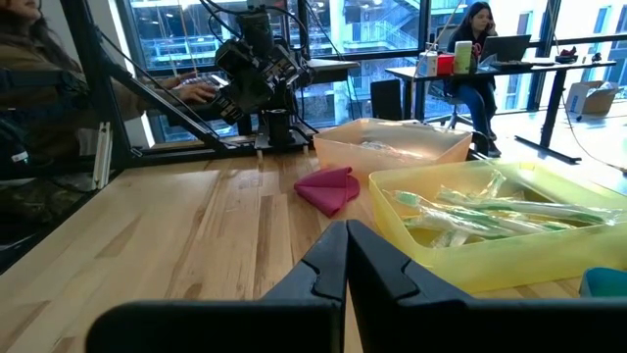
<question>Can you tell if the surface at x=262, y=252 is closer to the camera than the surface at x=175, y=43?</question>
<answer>Yes</answer>
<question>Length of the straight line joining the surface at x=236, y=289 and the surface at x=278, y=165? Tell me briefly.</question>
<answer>The distance is about 364 millimetres.</answer>
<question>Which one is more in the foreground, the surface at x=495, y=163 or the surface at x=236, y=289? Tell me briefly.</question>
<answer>Closer: the surface at x=236, y=289</answer>
